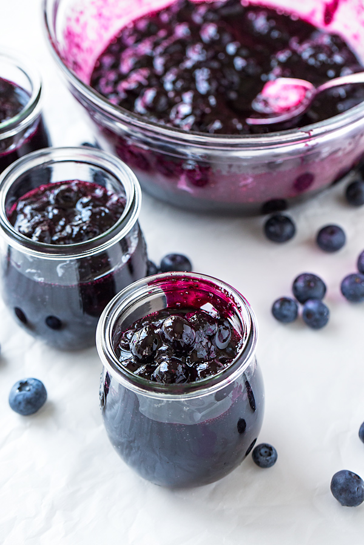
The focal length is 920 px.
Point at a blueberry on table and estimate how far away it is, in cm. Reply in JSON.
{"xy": [27, 396], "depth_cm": 42.7}
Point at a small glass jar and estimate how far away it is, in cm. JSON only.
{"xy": [189, 409], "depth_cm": 35.6}
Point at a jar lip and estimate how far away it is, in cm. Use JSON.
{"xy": [167, 388], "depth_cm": 34.6}
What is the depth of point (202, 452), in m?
0.369
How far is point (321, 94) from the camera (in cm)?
49.6
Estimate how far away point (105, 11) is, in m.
0.556
